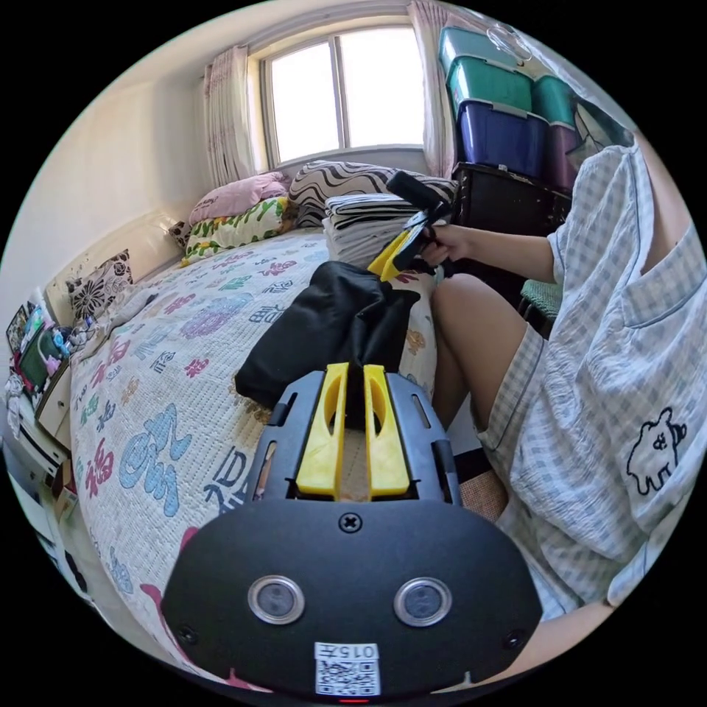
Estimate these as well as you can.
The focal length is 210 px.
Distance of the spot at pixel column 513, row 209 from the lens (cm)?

55.1 cm

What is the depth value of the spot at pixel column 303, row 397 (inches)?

3.7 in

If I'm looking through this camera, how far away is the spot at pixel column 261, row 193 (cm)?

111.6 cm

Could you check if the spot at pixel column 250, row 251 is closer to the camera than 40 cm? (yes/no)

no

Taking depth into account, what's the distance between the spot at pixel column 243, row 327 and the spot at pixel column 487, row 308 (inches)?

19.0 in

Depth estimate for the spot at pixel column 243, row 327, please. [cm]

37.2 cm

